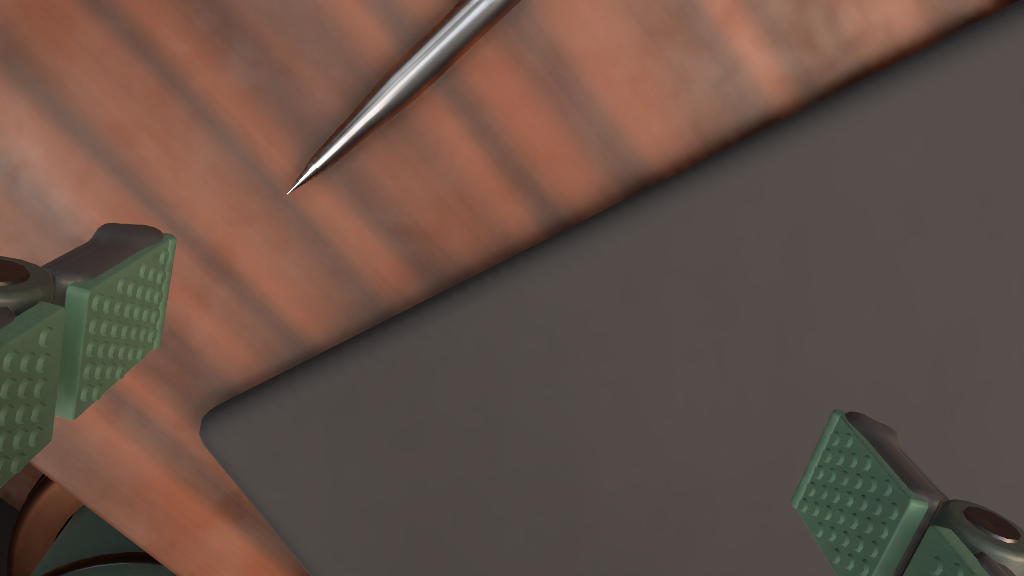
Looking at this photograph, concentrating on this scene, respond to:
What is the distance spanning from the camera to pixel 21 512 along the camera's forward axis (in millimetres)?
749

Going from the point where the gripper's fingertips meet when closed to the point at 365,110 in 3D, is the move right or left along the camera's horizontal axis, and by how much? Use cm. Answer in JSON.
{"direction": "left", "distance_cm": 5.8}

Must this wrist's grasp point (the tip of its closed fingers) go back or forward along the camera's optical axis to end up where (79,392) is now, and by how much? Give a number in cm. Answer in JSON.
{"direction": "back", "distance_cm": 3.6}

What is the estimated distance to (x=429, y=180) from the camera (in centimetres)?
35.4

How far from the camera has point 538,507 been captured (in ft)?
1.295

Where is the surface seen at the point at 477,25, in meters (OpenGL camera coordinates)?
(-0.013, 0.102, -0.316)

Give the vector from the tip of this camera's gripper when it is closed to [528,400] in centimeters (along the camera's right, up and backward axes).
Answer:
(0.9, -3.3, -20.2)

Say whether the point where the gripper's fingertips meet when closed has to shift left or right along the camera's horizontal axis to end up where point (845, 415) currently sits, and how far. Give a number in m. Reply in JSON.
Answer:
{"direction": "right", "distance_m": 0.072}

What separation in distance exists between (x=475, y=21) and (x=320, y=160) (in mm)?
86

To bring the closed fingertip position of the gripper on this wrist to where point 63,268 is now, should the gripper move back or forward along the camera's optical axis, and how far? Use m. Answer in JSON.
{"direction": "back", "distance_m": 0.039}

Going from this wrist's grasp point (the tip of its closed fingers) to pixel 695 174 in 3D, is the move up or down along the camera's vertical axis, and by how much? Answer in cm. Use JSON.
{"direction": "up", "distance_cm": 6.6}

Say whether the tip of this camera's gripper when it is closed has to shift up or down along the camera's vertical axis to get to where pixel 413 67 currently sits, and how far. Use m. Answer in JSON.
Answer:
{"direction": "up", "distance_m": 0.106}

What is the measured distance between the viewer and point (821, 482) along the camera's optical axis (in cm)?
16.9

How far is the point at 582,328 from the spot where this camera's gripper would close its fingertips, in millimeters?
191

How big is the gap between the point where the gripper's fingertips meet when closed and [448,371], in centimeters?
19.8

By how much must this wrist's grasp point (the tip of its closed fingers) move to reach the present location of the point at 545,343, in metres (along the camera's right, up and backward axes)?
(0.017, -0.006, -0.191)

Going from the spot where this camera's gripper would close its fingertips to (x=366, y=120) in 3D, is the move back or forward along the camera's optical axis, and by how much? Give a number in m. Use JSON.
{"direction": "forward", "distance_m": 0.161}

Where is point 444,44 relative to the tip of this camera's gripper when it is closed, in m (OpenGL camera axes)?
(-0.024, 0.114, -0.149)
